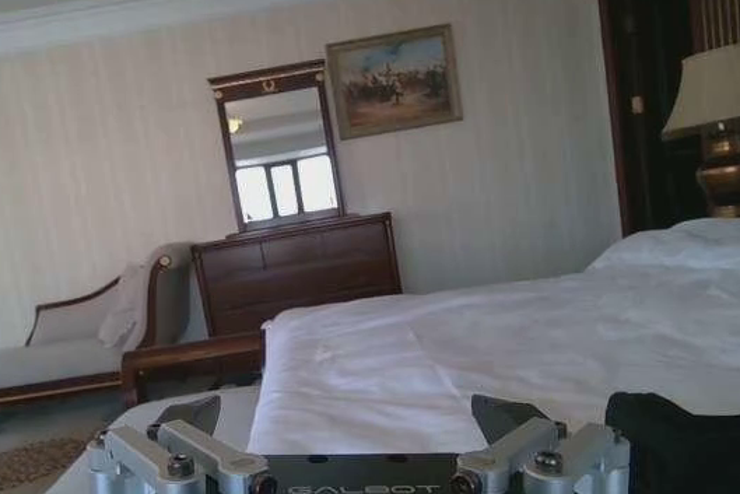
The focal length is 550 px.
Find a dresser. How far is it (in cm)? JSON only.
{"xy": [253, 276], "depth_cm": 317.8}
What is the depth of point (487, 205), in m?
3.610
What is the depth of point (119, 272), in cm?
365.2
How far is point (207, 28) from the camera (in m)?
3.487
